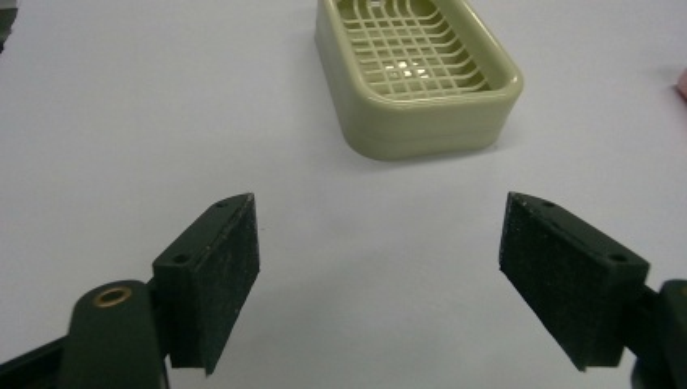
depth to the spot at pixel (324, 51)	0.20 m
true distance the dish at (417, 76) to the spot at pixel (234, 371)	0.16 m
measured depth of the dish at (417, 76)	0.19 m
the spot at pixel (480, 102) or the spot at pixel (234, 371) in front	the spot at pixel (234, 371)
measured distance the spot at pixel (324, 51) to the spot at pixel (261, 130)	0.06 m
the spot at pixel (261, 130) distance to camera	0.18 m
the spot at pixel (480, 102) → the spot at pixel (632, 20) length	0.21 m
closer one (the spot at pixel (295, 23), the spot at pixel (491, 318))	the spot at pixel (491, 318)
